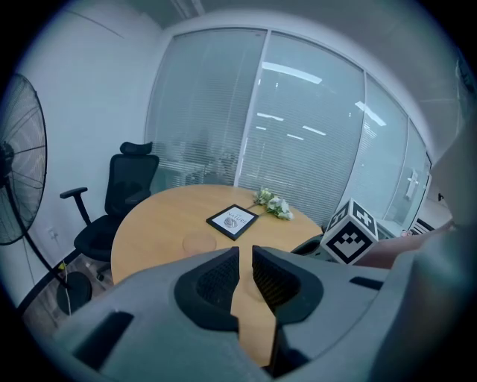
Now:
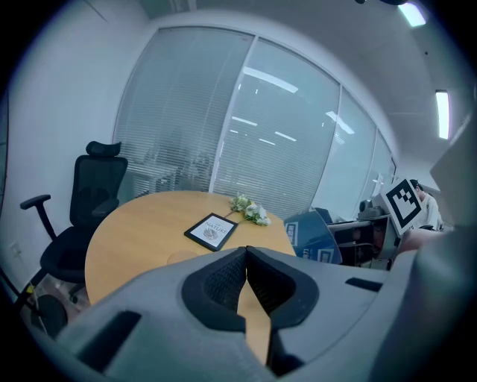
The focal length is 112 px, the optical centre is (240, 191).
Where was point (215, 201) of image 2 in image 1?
[239, 194]
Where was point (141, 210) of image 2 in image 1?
[170, 199]
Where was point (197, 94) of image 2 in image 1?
[220, 93]
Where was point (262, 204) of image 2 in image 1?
[289, 199]
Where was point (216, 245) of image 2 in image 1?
[234, 233]
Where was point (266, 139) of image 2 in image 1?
[294, 134]
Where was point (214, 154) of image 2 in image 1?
[239, 150]
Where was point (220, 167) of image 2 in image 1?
[246, 162]
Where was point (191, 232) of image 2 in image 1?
[213, 220]
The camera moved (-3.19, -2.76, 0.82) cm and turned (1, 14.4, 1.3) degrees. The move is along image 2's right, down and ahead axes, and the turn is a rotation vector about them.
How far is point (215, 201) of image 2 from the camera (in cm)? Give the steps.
In image 1: (239, 194)
Lens distortion: small
Corrected for the turn = (239, 194) rotated by (-1, -14.4, -1.3) degrees = (210, 196)
Shift in x = 210 − 215 = -5 px, too small to triangulate
Estimated depth ≈ 79.2 cm
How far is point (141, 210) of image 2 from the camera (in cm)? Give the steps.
In image 1: (170, 199)
Lens distortion: too large to triangulate
Estimated depth ≈ 42.9 cm
